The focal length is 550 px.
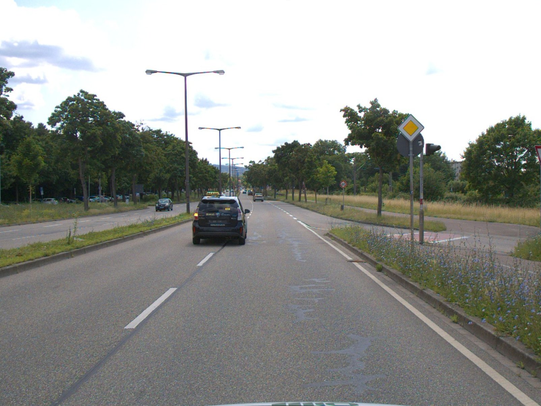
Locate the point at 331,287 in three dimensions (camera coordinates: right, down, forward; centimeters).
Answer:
(110, 144, 978)

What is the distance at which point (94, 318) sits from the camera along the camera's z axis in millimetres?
7134

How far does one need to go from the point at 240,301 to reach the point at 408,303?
2561 millimetres

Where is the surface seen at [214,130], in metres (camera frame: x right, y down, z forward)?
(-7.40, -9.17, 73.07)

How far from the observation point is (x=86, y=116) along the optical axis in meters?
58.0

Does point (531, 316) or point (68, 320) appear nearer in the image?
point (531, 316)

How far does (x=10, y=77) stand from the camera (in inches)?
1320

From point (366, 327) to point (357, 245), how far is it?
395 inches

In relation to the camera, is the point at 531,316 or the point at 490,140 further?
the point at 490,140

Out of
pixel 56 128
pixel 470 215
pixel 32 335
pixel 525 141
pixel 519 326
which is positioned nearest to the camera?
pixel 519 326

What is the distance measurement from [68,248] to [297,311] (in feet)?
28.6

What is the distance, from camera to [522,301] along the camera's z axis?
5.81m

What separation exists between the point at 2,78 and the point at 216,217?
22.1m

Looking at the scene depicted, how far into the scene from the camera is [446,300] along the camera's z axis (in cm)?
778

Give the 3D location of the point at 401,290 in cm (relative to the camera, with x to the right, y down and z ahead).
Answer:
(228, 145, 944)

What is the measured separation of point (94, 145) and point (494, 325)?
5758 centimetres

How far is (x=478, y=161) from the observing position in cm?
6722

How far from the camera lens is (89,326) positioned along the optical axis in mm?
6681

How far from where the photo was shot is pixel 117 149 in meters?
69.9

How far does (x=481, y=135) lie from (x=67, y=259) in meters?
65.8

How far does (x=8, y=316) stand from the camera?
7.30m

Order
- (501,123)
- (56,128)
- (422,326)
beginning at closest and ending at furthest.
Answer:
(422,326)
(56,128)
(501,123)

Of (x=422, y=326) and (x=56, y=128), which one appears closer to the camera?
(x=422, y=326)
